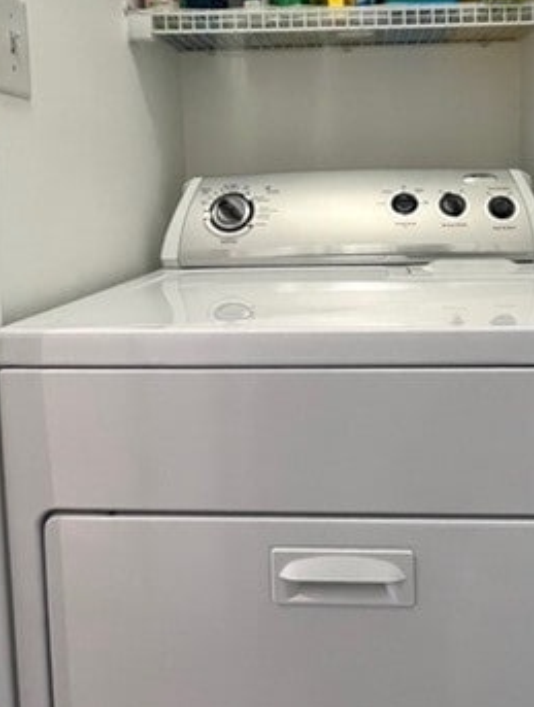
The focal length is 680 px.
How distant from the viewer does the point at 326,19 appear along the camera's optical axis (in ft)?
3.83

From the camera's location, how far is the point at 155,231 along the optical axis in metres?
1.39

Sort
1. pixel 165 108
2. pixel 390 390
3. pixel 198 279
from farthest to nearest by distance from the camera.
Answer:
pixel 165 108 → pixel 198 279 → pixel 390 390

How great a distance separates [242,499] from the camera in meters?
0.77

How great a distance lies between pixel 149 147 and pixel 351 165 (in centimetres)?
48

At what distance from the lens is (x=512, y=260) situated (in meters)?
1.24

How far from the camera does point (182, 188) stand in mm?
1539

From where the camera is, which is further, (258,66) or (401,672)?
(258,66)

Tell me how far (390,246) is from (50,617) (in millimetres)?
802

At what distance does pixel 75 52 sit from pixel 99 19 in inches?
5.1

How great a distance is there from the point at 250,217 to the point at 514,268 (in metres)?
0.52

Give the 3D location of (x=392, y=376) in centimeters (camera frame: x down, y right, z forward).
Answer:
(2, 13, 71)

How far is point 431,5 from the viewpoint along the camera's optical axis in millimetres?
1142

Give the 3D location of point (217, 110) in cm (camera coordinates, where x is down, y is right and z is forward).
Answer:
(-57, -12, 153)

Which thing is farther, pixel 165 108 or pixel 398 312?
pixel 165 108

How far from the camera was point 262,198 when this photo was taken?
52.8 inches

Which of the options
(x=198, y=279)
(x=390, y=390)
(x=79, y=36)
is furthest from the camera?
(x=198, y=279)

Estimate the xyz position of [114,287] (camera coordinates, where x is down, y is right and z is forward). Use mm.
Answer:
(-112, -241, 1118)

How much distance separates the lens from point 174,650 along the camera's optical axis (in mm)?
832

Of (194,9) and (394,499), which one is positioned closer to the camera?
(394,499)

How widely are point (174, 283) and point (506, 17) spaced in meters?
0.77

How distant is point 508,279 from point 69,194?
0.68 metres

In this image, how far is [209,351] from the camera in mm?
736
